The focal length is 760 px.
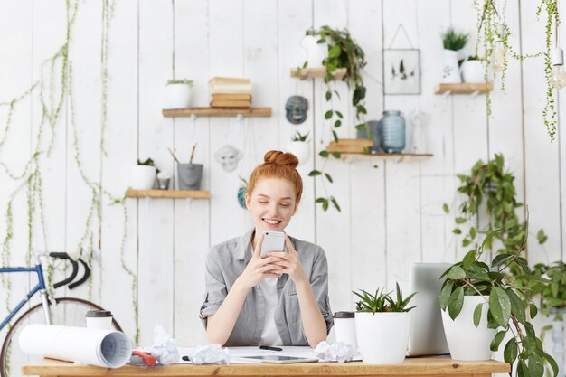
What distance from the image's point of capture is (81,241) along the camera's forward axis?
13.0 feet

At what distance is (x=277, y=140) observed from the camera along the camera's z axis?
4.09m

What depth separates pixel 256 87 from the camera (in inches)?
161

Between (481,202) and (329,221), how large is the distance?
0.82m

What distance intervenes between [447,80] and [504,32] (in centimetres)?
49

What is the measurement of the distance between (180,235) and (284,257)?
5.89ft

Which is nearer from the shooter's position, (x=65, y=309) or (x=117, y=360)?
(x=117, y=360)

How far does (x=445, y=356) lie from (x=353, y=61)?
2366 mm

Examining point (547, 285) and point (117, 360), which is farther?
point (547, 285)

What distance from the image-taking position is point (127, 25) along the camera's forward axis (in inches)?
160

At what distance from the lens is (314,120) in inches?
161

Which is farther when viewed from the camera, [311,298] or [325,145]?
[325,145]

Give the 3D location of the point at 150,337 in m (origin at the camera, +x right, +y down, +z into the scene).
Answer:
(-0.69, 0.77, 3.96)

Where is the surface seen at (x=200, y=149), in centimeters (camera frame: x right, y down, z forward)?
(-44, -21, 405)

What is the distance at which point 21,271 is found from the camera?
3.84 meters

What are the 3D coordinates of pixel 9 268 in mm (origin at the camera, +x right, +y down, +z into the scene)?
(-1361, 400, 3801)

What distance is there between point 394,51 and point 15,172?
6.92 ft

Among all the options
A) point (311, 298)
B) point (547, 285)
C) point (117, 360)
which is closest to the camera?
point (117, 360)

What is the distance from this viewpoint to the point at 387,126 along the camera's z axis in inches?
159

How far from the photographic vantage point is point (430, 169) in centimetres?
414

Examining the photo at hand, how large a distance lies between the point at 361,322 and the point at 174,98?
7.93 ft

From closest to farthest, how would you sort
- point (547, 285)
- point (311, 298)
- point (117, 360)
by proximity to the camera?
point (117, 360) < point (311, 298) < point (547, 285)

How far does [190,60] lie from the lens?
4.08m
